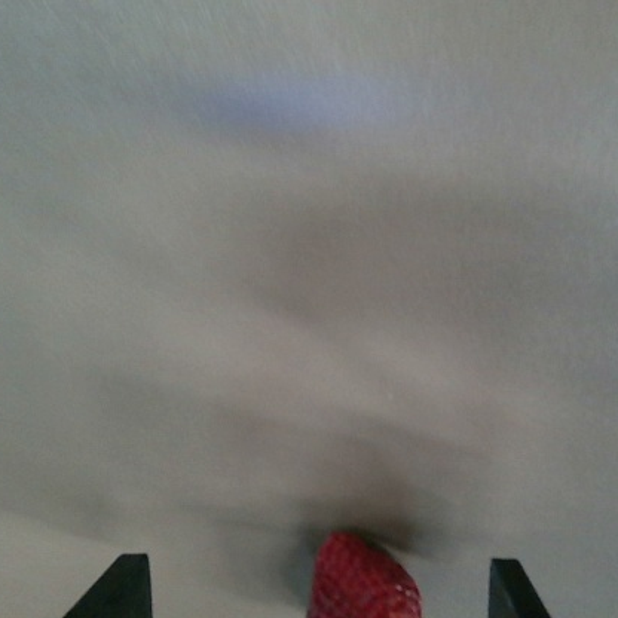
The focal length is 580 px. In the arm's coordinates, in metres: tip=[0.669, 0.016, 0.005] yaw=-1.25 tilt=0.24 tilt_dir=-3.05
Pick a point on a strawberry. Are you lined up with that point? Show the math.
Strawberry: at (363, 606)
Going straight down, the gripper lands at: (325, 568)
Offset right in the image ≈ 0.011 m
Offset up in the image ≈ 0.003 m
Image right, in the arm's axes = (cos(yaw), sin(yaw)) = (cos(-1.25), sin(-1.25)) = (0.315, -0.949)
Image up, in the arm's axes = (-sin(yaw), cos(yaw)) = (0.949, 0.315)
Move = offset right × image right + offset up × image up = 0.011 × (0.315, -0.949) + 0.003 × (0.949, 0.315) = (0.006, -0.009) m
New position = tip + move = (0.669, 0.016) + (0.006, -0.009) = (0.675, 0.007) m
Distance to move = √(0.006² + (-0.009)²) = 0.011 m
Lined up (within 0.02 m)? 0.011 < 0.02, so yes
